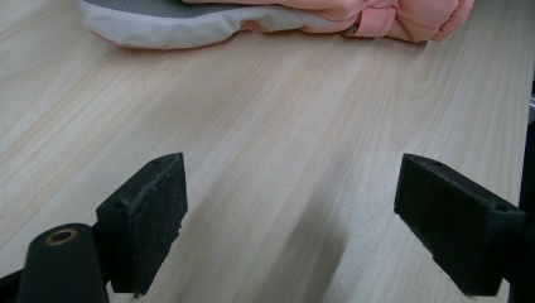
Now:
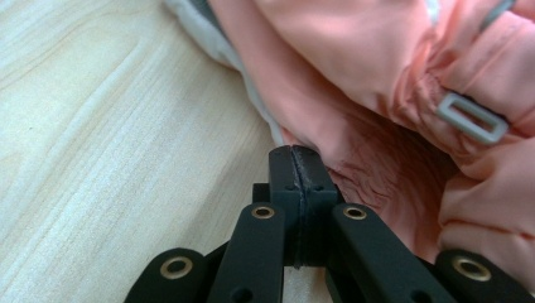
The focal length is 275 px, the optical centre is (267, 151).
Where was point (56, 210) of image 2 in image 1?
[85, 104]
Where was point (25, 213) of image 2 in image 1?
[62, 103]
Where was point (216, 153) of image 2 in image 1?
[221, 79]
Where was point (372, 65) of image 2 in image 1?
out of view
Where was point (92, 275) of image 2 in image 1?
[107, 154]
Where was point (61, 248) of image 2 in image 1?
[85, 131]
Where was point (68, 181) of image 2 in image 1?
[98, 85]
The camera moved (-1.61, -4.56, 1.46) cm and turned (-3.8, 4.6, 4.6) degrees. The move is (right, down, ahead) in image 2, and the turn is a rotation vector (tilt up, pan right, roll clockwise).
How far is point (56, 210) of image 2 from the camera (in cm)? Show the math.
Match in image 1: (85, 104)
Lens distortion: small
Without the rotation = (85, 104) rotated by (3.8, -4.6, -4.6) degrees = (45, 98)
Shift in y = 98 − 210 = -112 px
Pixels from centre = 98 − 151 = -53 px
Depth = (focal length × move down − pixels from centre × move ahead) ÷ shift = (275 × (-4.56) − (-53) × 1.46) ÷ (-112) = (-1254 − (-77.38)) ÷ (-112) = -1176.62 ÷ (-112) = 10.5 cm
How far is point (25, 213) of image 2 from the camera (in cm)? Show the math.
Match in image 1: (62, 103)
Lens distortion: small
Without the rotation = (62, 103) rotated by (3.8, -4.6, -4.6) degrees = (18, 99)
Shift in y = 99 − 213 = -114 px
Pixels from centre = 99 − 151 = -52 px
Depth = (focal length × move down − pixels from centre × move ahead) ÷ shift = (275 × (-4.56) − (-52) × 1.46) ÷ (-114) = (-1254 − (-75.92)) ÷ (-114) = -1178.08 ÷ (-114) = 10.3 cm
